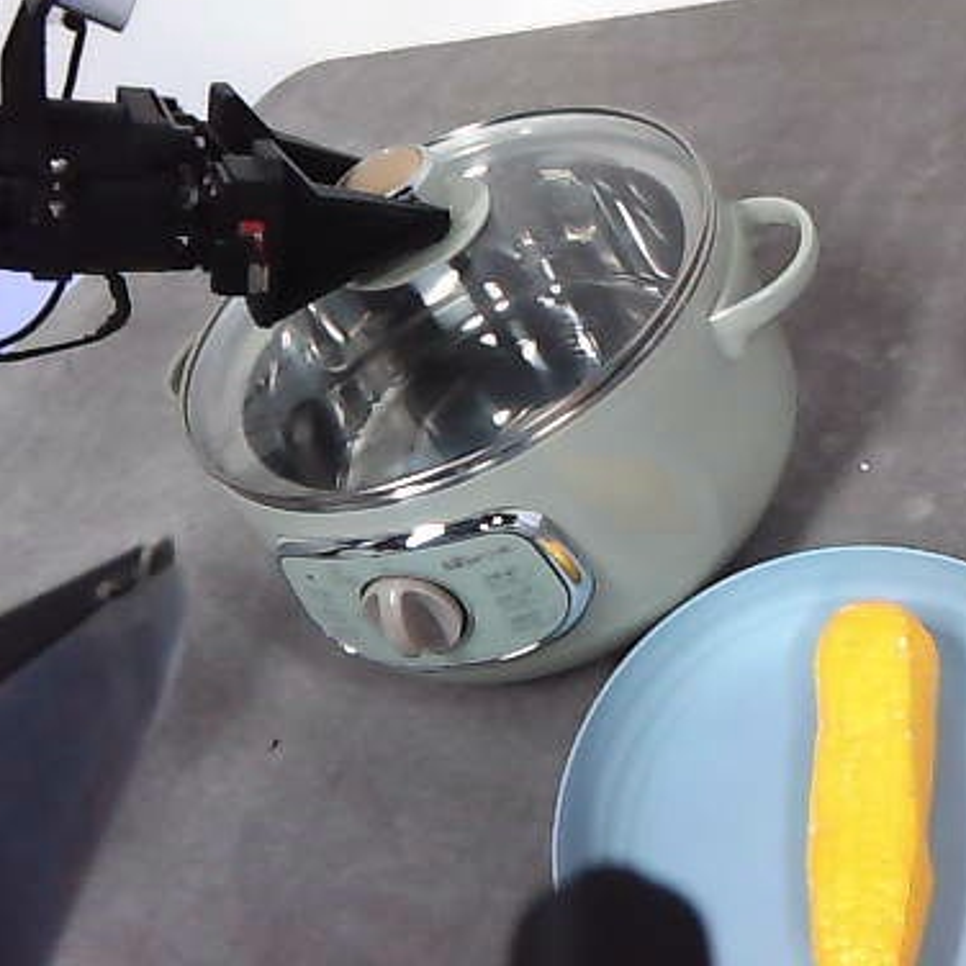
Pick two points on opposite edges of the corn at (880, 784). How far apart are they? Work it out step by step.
Real size ~ 3.8 cm
Edges: (811, 782), (934, 786)
Size in the image = sqrt((934 - 811)**2 + (786 - 782)**2) = 123 px
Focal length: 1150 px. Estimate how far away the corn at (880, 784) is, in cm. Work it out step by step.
Depth = focal length * real size / size in the image = 1150 * 3.8 / 123 = 35.5 cm
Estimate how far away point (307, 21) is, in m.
1.077
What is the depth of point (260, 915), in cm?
45.4
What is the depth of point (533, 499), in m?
0.402
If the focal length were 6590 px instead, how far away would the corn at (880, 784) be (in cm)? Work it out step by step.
Depth = focal length * real size / size in the image = 6590 * 3.8 / 123 = 203.6 cm
